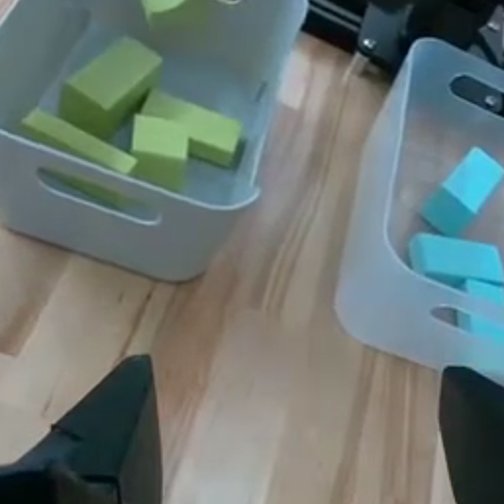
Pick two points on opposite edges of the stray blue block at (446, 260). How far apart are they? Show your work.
Physical span ≈ 6.1 cm
Edge pixels: (410, 254), (501, 269)
Apparent span = √((501 − 410)² + (269 − 254)²) = 92 px
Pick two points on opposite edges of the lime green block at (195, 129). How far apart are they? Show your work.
Physical span ≈ 6.2 cm
Edge pixels: (142, 109), (239, 147)
Apparent span = √((239 − 142)² + (147 − 109)²) = 104 px
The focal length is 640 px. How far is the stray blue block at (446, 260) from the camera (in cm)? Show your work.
Distance = focal length × physical span / apparent span = 640 × 6.1 / 92 = 42.4 cm
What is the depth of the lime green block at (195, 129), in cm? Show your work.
Distance = focal length × physical span / apparent span = 640 × 6.2 / 104 = 38.2 cm
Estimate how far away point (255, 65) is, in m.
0.416
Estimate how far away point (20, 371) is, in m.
0.296
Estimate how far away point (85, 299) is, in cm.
32.5
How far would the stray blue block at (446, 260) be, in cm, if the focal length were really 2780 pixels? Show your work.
Distance = focal length × physical span / apparent span = 2780 × 6.1 / 92 = 184.3 cm
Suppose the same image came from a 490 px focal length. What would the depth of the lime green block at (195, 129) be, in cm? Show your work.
Distance = focal length × physical span / apparent span = 490 × 6.2 / 104 = 29.2 cm
